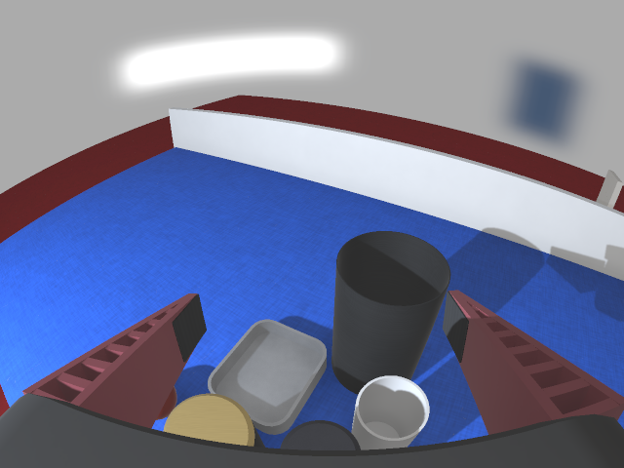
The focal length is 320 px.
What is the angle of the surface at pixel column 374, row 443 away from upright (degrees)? 1°
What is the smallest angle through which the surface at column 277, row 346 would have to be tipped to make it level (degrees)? 0°
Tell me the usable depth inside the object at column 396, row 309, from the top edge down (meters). 0.155 m
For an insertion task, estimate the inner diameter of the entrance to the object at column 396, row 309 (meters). 0.103 m
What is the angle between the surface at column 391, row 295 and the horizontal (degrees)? 90°
